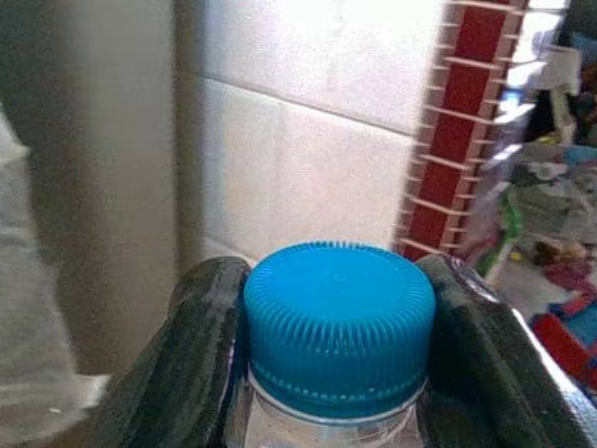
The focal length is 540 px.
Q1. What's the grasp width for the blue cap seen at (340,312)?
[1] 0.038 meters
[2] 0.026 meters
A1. 2

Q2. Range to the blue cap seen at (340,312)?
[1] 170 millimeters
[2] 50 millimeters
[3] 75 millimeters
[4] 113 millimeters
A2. 3

